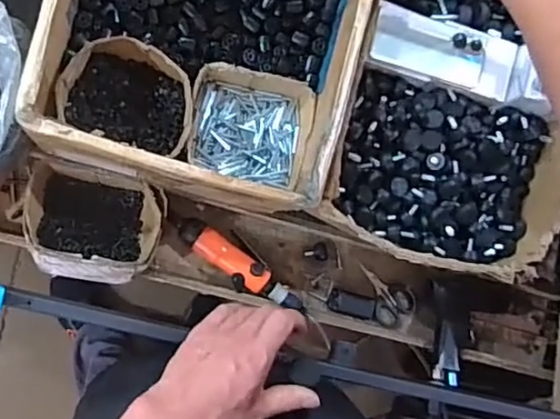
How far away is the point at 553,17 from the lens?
1.498 ft

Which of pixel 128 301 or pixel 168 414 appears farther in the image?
pixel 128 301

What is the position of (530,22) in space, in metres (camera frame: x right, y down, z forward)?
(0.183, -0.137, 0.471)

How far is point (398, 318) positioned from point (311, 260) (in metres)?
0.169

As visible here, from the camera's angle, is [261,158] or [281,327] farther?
[261,158]

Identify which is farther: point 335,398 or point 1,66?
point 335,398

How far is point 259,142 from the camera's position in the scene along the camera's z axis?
2.661ft

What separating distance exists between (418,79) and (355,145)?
0.130 meters

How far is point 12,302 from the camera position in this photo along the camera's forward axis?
557mm

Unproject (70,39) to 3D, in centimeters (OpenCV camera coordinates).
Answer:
(-26.6, -21.5, 75.0)

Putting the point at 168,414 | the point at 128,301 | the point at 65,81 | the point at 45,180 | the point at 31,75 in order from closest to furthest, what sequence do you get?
the point at 168,414 → the point at 31,75 → the point at 65,81 → the point at 45,180 → the point at 128,301

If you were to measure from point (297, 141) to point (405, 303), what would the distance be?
31.6 cm

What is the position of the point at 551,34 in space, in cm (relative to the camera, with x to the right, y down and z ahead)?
(19.2, -12.4, 45.7)

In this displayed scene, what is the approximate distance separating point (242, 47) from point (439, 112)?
0.915ft

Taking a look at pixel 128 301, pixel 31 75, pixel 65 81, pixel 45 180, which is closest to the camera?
pixel 31 75

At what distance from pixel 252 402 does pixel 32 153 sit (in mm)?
474

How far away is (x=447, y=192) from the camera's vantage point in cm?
83.9

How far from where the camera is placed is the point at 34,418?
137.8 centimetres

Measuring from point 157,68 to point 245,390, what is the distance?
44.0cm

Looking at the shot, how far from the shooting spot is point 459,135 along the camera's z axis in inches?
33.11

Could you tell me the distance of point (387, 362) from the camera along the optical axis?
165.2 centimetres

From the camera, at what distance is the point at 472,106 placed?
86.4 centimetres

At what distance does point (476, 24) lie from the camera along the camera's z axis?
0.866m
